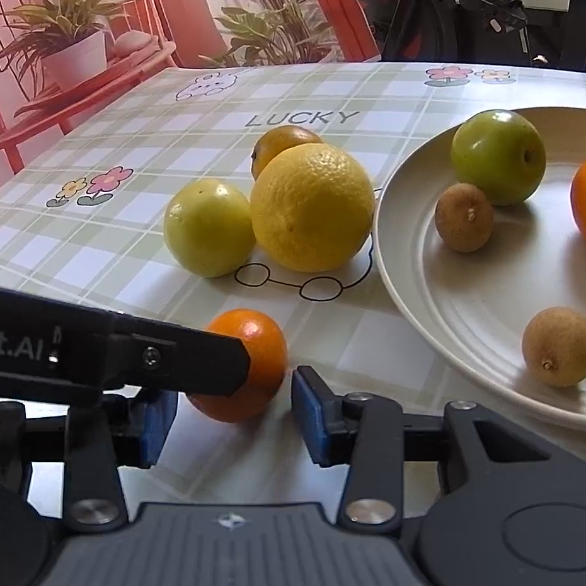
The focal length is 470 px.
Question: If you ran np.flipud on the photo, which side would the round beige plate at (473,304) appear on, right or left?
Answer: right

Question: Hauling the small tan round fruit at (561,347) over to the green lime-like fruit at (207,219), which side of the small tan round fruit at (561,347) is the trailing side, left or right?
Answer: right

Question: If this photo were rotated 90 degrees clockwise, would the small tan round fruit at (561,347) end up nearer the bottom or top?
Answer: bottom

